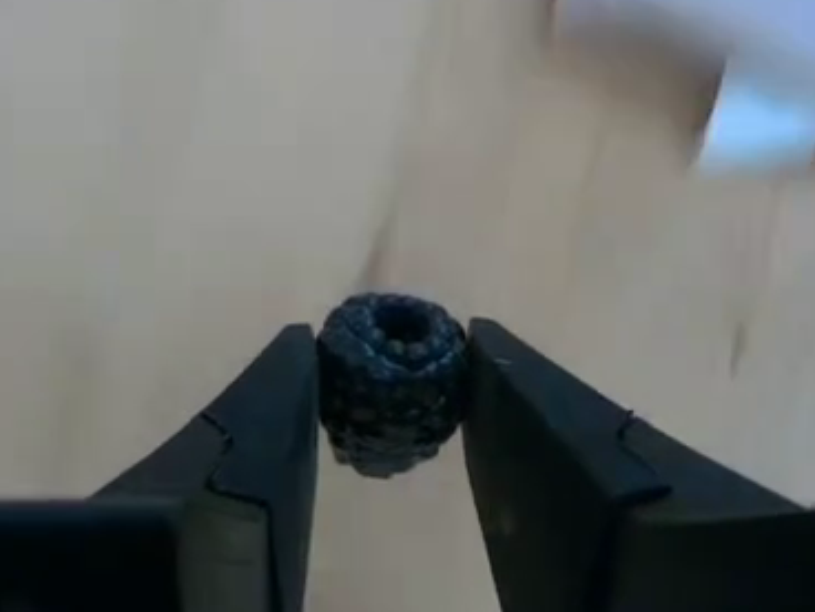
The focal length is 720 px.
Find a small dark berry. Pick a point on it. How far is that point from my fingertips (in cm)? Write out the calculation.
Where the fingertips would meet: at (370, 356), depth ≈ 11.0 cm
Small dark berry: at (390, 375), depth ≈ 9.7 cm
Ahead = object depth − fingertip depth = 9.7 − 11.0 = -1.3 cm
Right of the fingertips ≈ 0.2 cm
Down from the fingertips ≈ 0.1 cm
Total distance = √(ahead² + right² + down²) = √((-1.3)² + 0.2² + 0.1²) = 1.3 cm
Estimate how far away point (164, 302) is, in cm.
15.4
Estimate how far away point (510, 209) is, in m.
0.17
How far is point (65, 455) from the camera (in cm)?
15.0
